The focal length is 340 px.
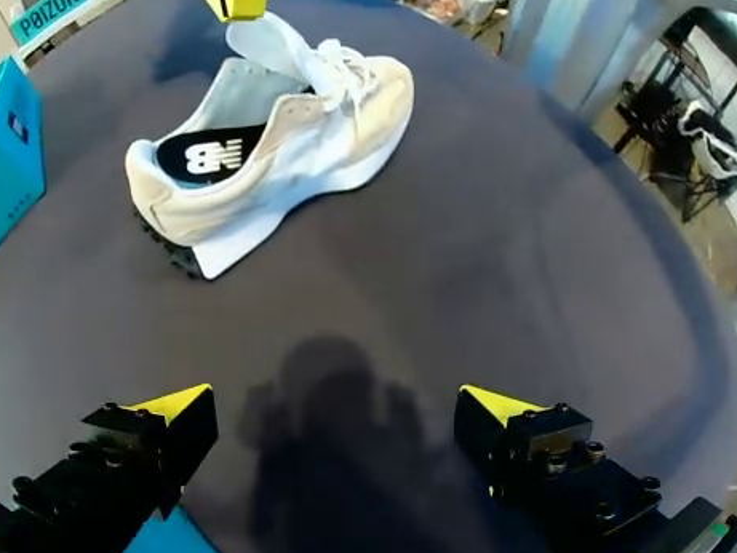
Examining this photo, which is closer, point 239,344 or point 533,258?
point 239,344

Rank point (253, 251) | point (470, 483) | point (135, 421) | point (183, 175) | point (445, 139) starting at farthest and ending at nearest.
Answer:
point (445, 139), point (253, 251), point (470, 483), point (183, 175), point (135, 421)

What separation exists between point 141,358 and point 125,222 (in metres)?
0.144

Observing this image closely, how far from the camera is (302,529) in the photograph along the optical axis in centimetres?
20.1

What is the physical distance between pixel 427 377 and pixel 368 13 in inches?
21.49

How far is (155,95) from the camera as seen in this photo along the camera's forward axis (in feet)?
1.134

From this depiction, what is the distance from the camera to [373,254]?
282mm

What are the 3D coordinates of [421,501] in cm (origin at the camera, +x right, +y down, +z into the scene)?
(4.4, 17.1, 21.5)

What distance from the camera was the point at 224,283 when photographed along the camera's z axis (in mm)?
263

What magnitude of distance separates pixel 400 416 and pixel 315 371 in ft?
0.238

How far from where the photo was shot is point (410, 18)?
1.436ft

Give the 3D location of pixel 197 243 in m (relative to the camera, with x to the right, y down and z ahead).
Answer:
(-0.130, -0.024, 0.234)

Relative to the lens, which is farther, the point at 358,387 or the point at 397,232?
the point at 397,232

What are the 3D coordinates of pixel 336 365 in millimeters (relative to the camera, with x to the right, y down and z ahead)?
(-23, 67, 249)

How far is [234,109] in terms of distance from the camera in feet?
0.771

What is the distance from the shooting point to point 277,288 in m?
0.266

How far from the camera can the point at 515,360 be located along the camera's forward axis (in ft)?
0.849

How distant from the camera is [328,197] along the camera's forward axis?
0.298 m

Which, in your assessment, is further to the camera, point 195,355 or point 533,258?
point 533,258

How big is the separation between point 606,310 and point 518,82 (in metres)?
0.329

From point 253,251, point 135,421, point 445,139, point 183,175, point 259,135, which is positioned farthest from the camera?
point 445,139

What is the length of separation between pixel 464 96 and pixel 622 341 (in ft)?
1.094

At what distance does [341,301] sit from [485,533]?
0.234 meters
